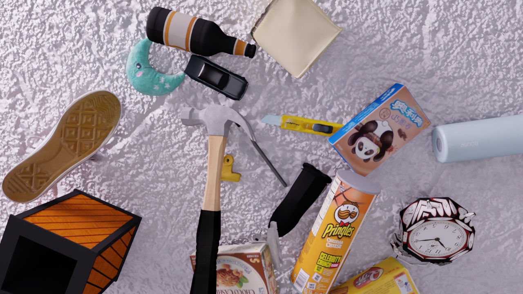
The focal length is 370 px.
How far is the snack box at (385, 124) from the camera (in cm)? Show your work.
Edges: (344, 160), (415, 100)
Real span parallel to the image plane ≈ 15.8 cm
Span in pixels = √((415 − 344)² + (160 − 100)²) = 93 px
Depth = focal length × real span ÷ span in pixels = 370 × 15.8 ÷ 93 = 62.9 cm
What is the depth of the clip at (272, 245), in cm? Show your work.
Edges: (274, 221), (274, 269)
Real span parallel to the image plane ≈ 8.8 cm
Span in pixels = 269 − 221 = 48 px
Depth = focal length × real span ÷ span in pixels = 370 × 8.8 ÷ 48 = 67.8 cm
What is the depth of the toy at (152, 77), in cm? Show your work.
Edges: (131, 49), (173, 89)
Real span parallel to the image plane ≈ 10.3 cm
Span in pixels = √((173 − 131)² + (89 − 49)²) = 58 px
Depth = focal length × real span ÷ span in pixels = 370 × 10.3 ÷ 58 = 65.7 cm
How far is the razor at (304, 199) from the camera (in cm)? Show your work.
Edges: (328, 175), (278, 236)
Real span parallel to the image plane ≈ 13.8 cm
Span in pixels = √((328 − 278)² + (236 − 175)²) = 79 px
Depth = focal length × real span ÷ span in pixels = 370 × 13.8 ÷ 79 = 64.6 cm
